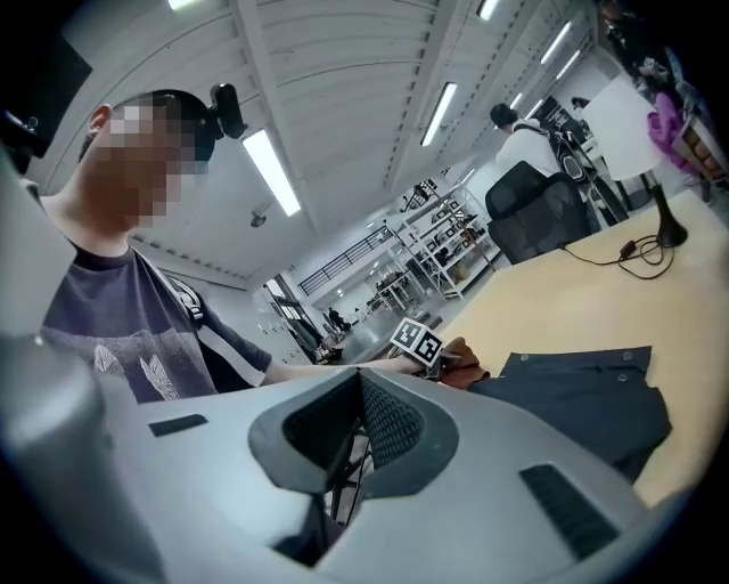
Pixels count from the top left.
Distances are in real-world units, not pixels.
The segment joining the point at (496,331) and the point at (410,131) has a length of 3.1 meters.
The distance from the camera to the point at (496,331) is 0.5 meters.
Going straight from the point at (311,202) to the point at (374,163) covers 1.3 meters.
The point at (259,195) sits 1.8 meters from the camera.
